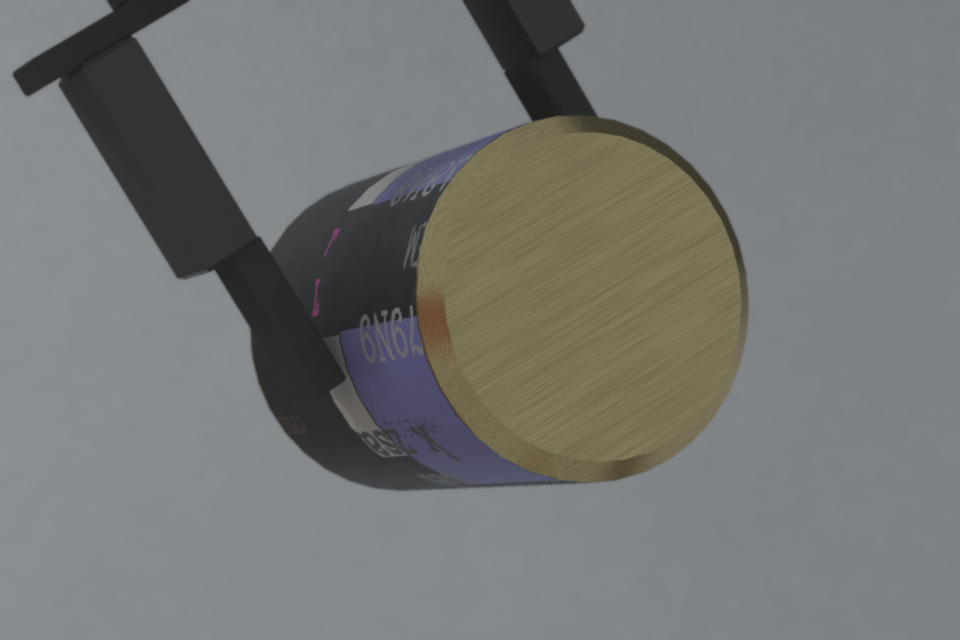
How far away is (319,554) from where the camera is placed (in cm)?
90.2

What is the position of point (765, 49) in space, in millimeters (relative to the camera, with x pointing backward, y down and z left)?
(-970, -101, -106)

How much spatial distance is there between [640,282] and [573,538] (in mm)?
391

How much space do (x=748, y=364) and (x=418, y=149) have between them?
0.14m

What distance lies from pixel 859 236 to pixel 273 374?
402 mm

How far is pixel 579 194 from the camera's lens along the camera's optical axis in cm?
51.8

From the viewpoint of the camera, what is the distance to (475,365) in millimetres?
507

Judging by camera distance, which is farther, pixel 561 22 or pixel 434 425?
pixel 561 22

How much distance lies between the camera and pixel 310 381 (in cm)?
54.3

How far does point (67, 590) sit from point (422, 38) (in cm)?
24.4

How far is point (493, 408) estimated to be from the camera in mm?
507

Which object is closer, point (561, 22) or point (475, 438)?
point (475, 438)

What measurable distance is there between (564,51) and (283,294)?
44.4 cm

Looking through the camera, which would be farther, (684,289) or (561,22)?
(561,22)

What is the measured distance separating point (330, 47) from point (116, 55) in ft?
1.46

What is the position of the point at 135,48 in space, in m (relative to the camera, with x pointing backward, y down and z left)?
(-0.531, -0.055, 0.070)

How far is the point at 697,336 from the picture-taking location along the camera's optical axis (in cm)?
52.7

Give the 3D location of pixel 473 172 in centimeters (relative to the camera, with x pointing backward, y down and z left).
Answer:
(-51.2, -2.9, 0.1)

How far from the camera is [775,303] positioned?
3.067ft

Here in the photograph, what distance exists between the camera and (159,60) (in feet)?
3.18

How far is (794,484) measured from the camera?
2.989ft
